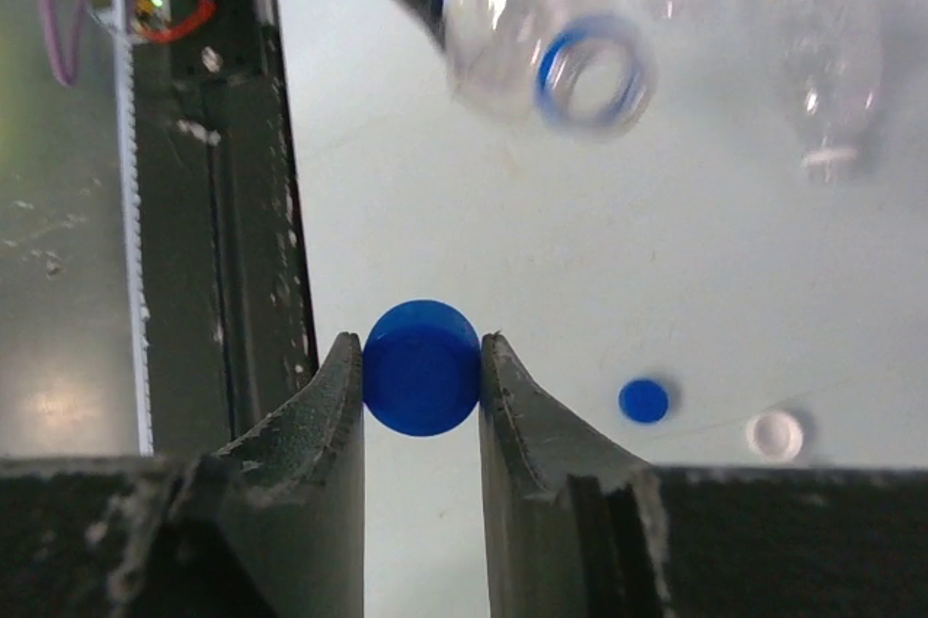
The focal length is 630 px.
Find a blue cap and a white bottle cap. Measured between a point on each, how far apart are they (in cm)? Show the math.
Blue cap: at (422, 348), depth ≈ 13.4 cm
White bottle cap: at (773, 428), depth ≈ 40.5 cm
Offset across the image ≈ 24.1 cm
Depth offset = 40.5 − 13.4 = 27.1 cm
Distance = √(offset across the image² + depth offset²) = √(24.1² + 27.1²) = 36.3 cm
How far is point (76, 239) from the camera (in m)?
0.47
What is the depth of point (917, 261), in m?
0.42
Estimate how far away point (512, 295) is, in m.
0.44
